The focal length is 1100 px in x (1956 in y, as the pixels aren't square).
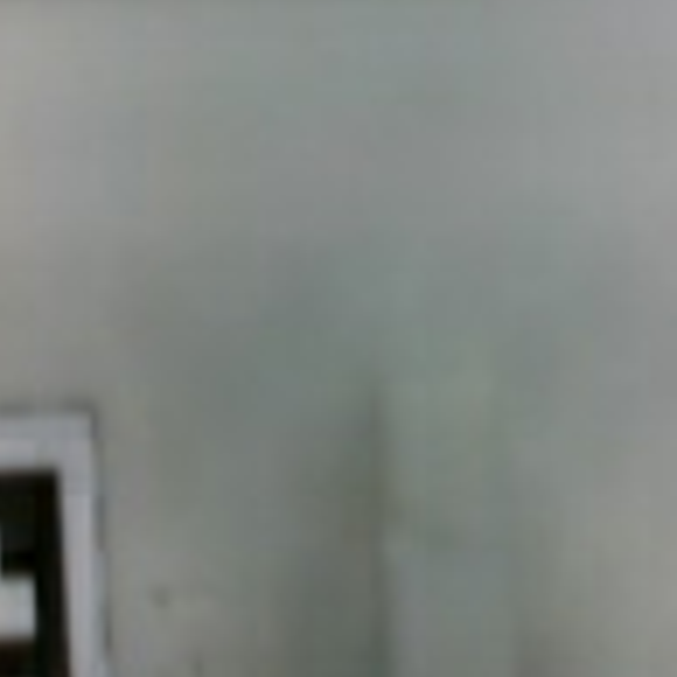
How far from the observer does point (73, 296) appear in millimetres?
78

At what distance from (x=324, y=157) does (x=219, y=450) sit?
1.4 cm

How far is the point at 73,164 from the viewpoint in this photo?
7.7 cm

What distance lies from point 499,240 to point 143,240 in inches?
0.98

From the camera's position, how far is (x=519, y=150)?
7.6 centimetres

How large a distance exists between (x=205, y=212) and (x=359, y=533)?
1.7 cm

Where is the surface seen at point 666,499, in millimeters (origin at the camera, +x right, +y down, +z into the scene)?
(24, 7, 79)

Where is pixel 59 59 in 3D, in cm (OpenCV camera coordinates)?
(-1.9, -1.1, 7.6)

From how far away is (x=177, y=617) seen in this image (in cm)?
8.2

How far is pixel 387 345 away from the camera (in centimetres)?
7.8

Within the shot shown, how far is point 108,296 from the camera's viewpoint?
0.257 feet

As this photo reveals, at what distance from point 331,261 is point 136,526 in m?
0.02

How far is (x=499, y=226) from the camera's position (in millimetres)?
77

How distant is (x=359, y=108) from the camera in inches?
2.98

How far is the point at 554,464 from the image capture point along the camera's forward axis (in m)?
0.08

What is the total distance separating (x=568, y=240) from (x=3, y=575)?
4.3 cm

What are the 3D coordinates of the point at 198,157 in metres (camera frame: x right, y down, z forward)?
(-0.010, -0.007, 0.077)

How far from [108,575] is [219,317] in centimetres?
1.4
